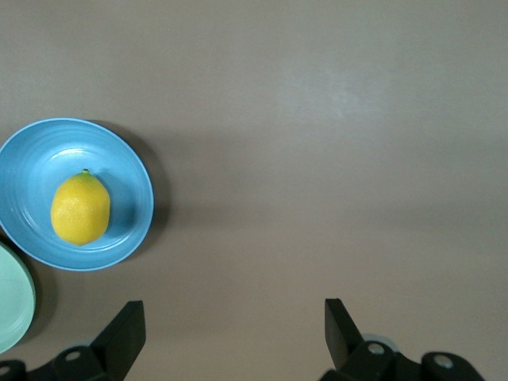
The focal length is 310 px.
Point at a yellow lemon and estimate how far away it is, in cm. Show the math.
Location: (80, 209)
Edges: (56, 234), (104, 187)
Apparent size = √((104 − 56)² + (234 − 187)²) = 67 px
Real size ≈ 7.6 cm
Depth = focal length × real size ÷ apparent size = 310 × 7.6 ÷ 67 = 35.2 cm
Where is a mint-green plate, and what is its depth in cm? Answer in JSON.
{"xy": [12, 305], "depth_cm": 41.9}
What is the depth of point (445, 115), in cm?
40.6
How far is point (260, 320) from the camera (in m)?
0.46
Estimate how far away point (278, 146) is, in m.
0.41
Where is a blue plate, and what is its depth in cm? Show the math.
Location: (47, 155)
Edges: (77, 119), (77, 271)
Apparent size = 271 − 119 = 152 px
Real size ≈ 19.7 cm
Depth = focal length × real size ÷ apparent size = 310 × 19.7 ÷ 152 = 40.2 cm
